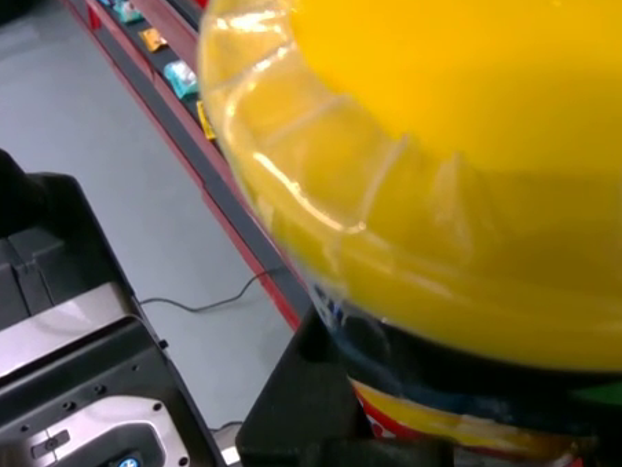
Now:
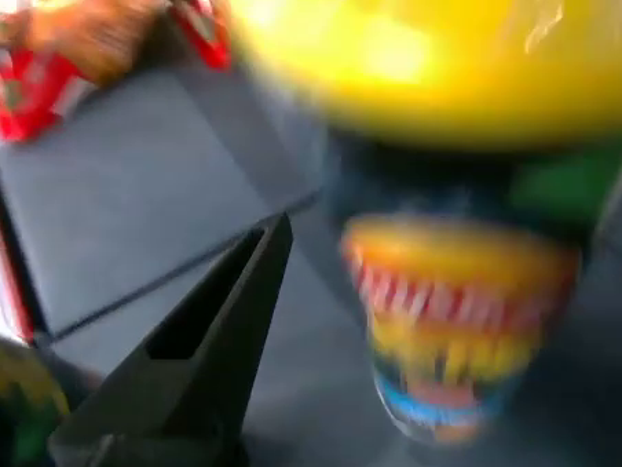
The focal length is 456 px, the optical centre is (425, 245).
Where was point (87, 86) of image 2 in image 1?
out of view
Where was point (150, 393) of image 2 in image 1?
on the gripper
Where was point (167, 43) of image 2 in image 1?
out of view
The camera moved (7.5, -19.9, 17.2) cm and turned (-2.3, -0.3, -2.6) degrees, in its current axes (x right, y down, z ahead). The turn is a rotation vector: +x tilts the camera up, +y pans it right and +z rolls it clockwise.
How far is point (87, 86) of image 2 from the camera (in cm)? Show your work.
In image 1: out of view, so can't triangulate
Estimated depth ≈ 33.9 cm
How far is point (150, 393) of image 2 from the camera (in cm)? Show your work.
In image 1: it moves with the camera, so can't triangulate
Estimated depth ≈ 7.0 cm
